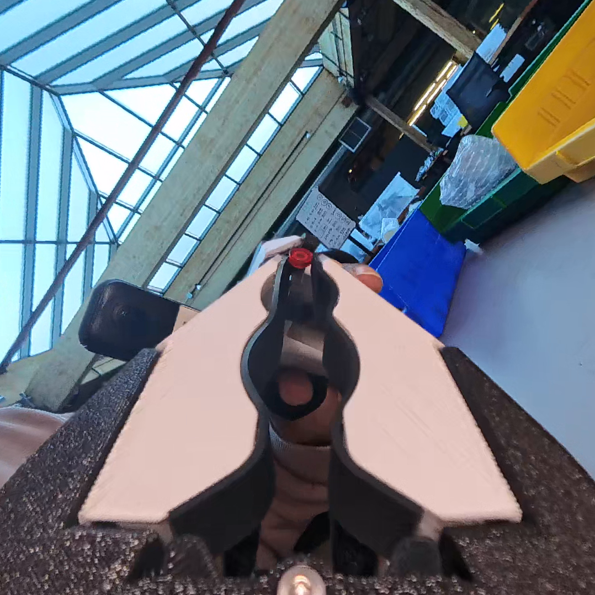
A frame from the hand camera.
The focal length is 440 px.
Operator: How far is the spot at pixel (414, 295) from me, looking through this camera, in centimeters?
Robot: 50.4 centimeters
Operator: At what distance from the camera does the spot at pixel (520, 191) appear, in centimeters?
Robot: 48.6 centimeters
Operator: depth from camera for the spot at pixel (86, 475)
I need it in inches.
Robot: 2.7 inches
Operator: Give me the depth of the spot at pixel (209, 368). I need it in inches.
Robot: 3.5 inches
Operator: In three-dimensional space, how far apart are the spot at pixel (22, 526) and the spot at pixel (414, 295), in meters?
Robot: 0.476 meters
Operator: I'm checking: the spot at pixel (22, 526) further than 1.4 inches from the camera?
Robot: yes
